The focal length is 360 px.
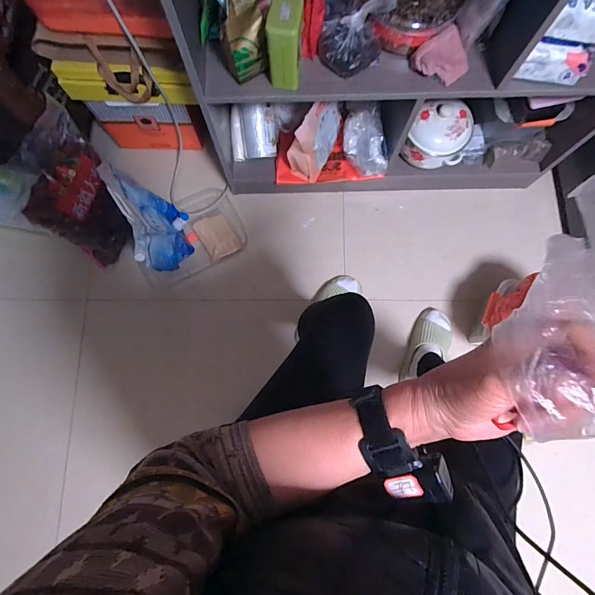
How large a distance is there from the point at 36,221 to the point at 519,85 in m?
1.130

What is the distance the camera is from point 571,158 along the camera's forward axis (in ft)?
3.503

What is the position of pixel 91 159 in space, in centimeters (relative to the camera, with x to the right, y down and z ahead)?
(-53.3, -35.8, 92.4)

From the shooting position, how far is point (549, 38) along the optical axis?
69.3cm

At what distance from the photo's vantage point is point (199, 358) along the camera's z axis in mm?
1103

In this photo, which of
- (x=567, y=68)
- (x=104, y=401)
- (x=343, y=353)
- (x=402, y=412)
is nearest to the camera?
(x=402, y=412)

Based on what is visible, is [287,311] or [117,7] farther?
[287,311]

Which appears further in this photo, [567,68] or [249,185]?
[249,185]

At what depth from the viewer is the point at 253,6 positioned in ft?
2.116

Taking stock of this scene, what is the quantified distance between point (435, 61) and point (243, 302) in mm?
785

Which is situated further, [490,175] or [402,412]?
[490,175]

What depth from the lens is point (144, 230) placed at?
0.879 metres

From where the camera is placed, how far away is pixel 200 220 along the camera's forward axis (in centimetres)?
108.9

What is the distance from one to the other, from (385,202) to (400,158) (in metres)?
0.183

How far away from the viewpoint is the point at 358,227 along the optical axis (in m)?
1.152

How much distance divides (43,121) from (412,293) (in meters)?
1.055

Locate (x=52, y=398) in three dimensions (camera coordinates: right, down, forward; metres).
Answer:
(-0.788, 0.324, 1.147)

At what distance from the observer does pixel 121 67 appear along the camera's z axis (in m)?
0.849

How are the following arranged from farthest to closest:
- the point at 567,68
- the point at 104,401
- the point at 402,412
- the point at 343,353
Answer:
the point at 104,401
the point at 567,68
the point at 343,353
the point at 402,412

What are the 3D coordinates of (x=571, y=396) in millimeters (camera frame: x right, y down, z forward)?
(153, 56, 200)

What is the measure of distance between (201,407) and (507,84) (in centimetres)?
109.9

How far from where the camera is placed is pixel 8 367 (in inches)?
42.46

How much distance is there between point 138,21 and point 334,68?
43.6 cm
